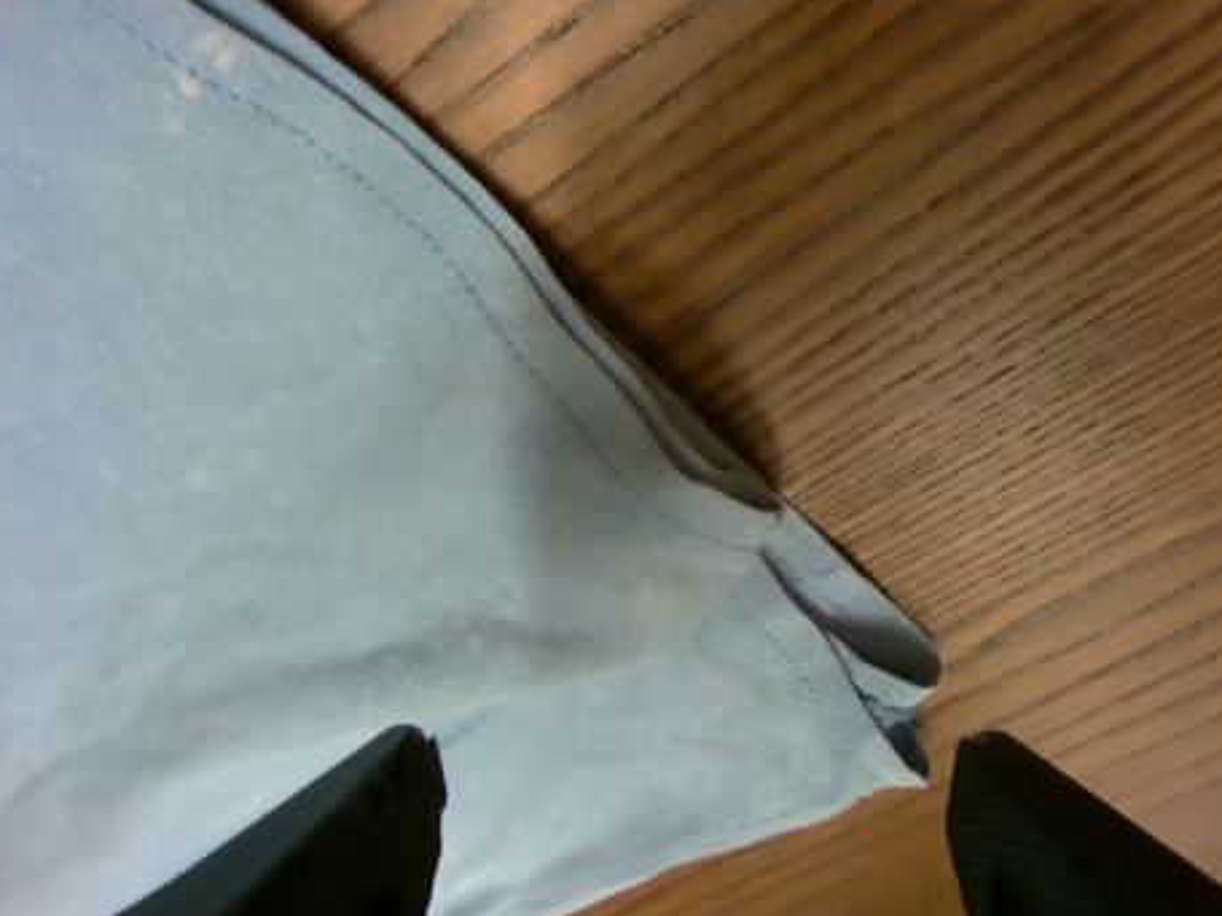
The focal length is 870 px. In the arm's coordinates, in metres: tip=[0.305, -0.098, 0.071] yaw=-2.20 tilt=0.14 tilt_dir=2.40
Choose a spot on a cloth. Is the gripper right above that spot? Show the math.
Cloth: pixel (286, 500)
Where the gripper would land: (701, 414)
Error right in the image ≈ -0.084 m
Error up in the image ≈ -0.022 m
Image right, in the arm's axes = (cos(yaw), sin(yaw)) = (cos(-2.20), sin(-2.20)) = (-0.589, -0.808)
Image up, in the arm's axes = (-sin(yaw), cos(yaw)) = (0.808, -0.589)
Move = error right * image right + error up * image up = -0.084 * (-0.589, -0.808) + (-0.022) * (0.808, -0.589) = (0.032, 0.081) m
Target = tip + move = (0.305, -0.098) + (0.032, 0.081) = (0.337, -0.017) m
Length of the move = sqrt(0.032^2 + 0.081^2) = 0.087 m
Lined up (within 0.02 m)? 0.087 >= 0.02, so no
